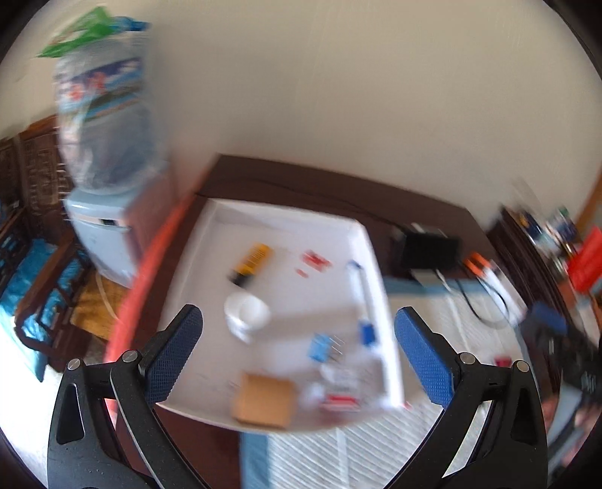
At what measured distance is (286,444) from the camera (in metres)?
0.171

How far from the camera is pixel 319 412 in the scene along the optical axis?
0.656 ft

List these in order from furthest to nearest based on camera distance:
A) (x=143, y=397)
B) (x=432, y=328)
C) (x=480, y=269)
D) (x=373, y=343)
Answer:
(x=480, y=269), (x=432, y=328), (x=373, y=343), (x=143, y=397)

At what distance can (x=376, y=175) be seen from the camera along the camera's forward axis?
639mm

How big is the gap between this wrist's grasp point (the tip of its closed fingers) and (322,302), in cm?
18.0

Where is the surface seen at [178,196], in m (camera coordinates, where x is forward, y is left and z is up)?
(0.683, 0.394, 0.163)

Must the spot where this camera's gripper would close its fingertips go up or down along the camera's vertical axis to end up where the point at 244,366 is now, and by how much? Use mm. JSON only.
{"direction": "down", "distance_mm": 96}

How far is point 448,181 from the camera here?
24.92 inches

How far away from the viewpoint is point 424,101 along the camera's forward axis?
0.464 m

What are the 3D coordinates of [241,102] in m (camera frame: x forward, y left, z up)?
(0.491, 0.143, 0.362)

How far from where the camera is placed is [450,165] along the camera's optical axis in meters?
0.592

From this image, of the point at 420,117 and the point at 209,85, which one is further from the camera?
the point at 420,117

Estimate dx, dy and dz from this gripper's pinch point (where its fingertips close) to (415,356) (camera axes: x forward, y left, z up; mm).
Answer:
(-50, -50, -12)

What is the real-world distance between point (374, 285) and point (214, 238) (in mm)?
245

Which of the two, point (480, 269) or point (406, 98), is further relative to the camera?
point (406, 98)

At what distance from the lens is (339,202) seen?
0.484 meters

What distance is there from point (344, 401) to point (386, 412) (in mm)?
66

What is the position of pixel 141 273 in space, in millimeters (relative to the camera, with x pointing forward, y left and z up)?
(297, 240, -42)

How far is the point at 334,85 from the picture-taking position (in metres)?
0.464

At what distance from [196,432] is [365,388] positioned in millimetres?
194

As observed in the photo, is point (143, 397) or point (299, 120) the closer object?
point (143, 397)

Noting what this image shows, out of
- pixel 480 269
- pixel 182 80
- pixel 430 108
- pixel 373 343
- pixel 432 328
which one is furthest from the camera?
pixel 430 108

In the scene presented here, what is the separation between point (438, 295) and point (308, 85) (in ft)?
1.771

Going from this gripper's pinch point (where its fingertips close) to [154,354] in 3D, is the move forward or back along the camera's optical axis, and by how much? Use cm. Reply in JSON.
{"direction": "back", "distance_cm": 6.5}

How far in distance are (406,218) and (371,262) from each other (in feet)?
0.833

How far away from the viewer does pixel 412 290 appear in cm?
35.1

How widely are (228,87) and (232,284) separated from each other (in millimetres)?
482
